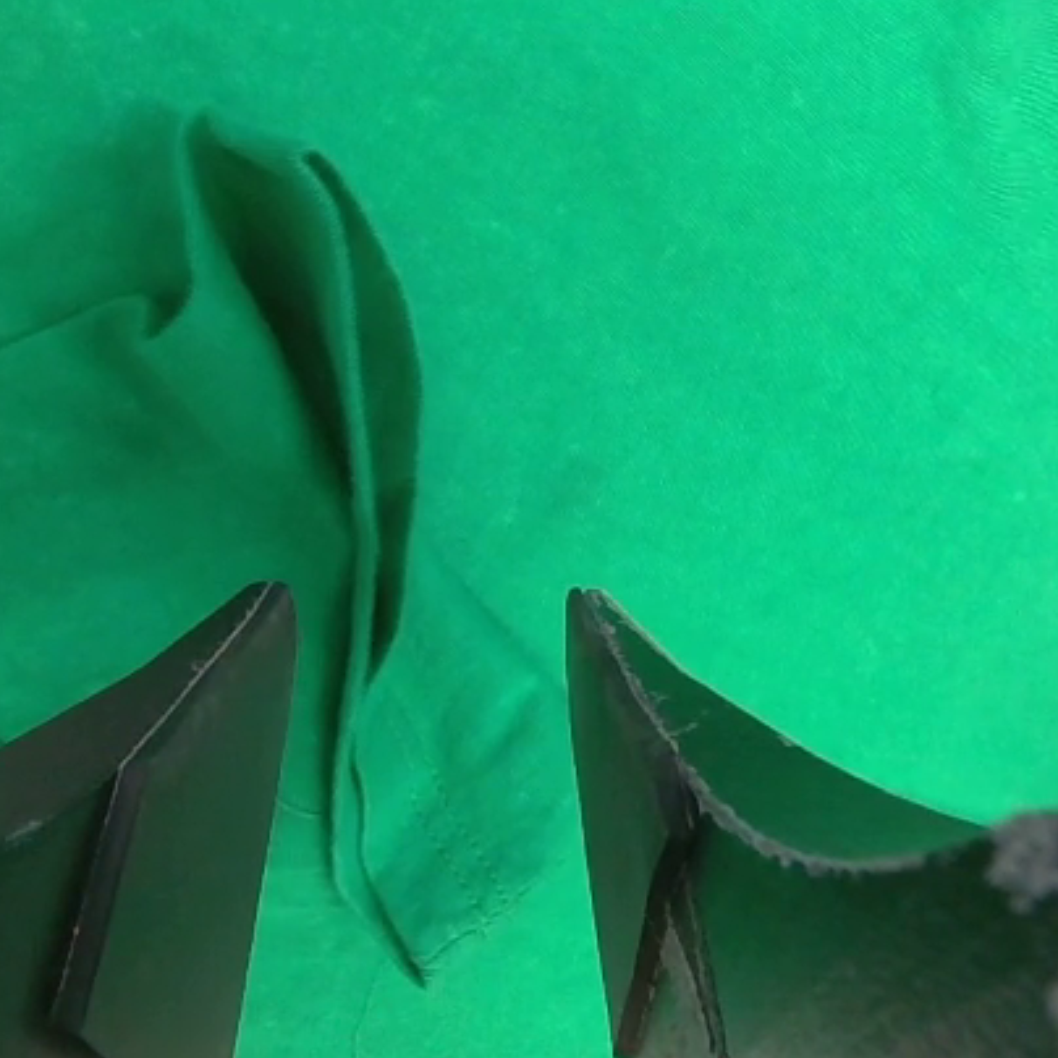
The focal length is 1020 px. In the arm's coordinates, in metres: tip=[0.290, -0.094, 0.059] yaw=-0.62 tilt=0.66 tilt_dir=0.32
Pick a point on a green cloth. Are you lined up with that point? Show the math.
Green cloth: pixel (818, 168)
Where the gripper would land if lowered straight down: (350, 522)
Offset right in the image ≈ 0.111 m
Offset up in the image ≈ 0.057 m
Image right, in the arm's axes = (cos(yaw), sin(yaw)) = (cos(-0.62), sin(-0.62)) = (0.814, -0.581)
Image up, in the arm's axes = (-sin(yaw), cos(yaw)) = (0.581, 0.814)
Move = offset right · image right + offset up · image up = 0.111 · (0.814, -0.581) + 0.057 · (0.581, 0.814) = (0.123, -0.018) m
Goal = tip + move = (0.290, -0.094) + (0.123, -0.018) = (0.413, -0.112) m
Distance to move = √(0.123² + (-0.018)²) = 0.124 m
Lined up (within 0.02 m)? 0.124 ≥ 0.02, so no
